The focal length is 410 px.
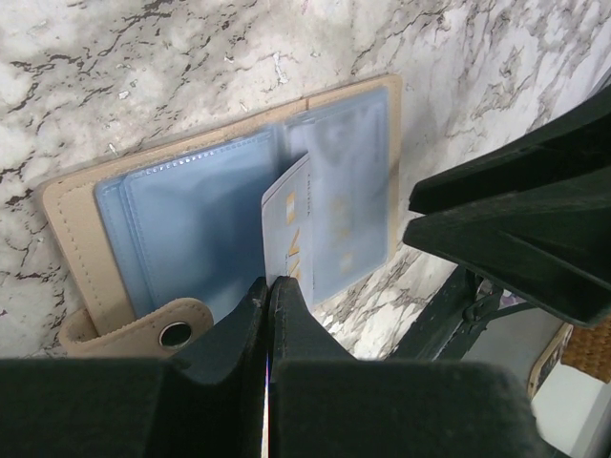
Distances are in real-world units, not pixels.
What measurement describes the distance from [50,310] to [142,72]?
7.6 cm

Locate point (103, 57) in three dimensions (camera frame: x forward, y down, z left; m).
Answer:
(0.111, -0.047, 0.055)

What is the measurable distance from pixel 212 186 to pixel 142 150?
27 millimetres

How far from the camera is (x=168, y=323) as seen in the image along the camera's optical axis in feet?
0.414

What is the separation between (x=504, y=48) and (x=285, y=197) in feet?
0.696

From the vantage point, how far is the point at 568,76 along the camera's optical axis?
1.247 feet

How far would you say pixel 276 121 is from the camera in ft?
0.518

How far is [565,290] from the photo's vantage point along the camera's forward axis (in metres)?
0.168

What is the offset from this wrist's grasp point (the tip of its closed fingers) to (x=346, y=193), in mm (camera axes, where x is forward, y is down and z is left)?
(46, -37, -31)

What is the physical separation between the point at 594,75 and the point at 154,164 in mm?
484

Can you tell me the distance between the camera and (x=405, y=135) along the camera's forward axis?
0.225 meters

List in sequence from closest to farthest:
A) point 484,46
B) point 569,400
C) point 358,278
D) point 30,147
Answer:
point 30,147
point 358,278
point 484,46
point 569,400

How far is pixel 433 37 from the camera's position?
216mm

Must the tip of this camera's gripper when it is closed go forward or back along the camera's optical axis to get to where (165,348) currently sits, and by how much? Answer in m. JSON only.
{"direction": "back", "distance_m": 0.022}

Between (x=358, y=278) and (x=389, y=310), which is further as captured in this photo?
(x=389, y=310)

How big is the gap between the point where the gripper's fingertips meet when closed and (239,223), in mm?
28

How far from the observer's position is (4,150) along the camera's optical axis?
101 mm

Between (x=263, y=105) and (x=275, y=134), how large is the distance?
0.011 m

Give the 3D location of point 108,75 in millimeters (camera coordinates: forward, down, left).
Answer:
(113, -43, 55)

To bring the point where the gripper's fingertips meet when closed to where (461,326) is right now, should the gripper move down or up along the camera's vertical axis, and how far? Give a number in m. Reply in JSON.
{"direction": "down", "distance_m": 0.067}

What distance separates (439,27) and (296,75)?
103mm

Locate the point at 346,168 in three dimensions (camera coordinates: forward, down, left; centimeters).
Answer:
(18.9, -2.7, -1.8)

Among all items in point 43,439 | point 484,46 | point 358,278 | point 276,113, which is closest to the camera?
point 43,439

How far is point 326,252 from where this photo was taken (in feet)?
0.653

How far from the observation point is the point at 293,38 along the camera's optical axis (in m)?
0.154

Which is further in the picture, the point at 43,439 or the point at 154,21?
the point at 154,21

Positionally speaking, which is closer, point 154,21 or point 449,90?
point 154,21
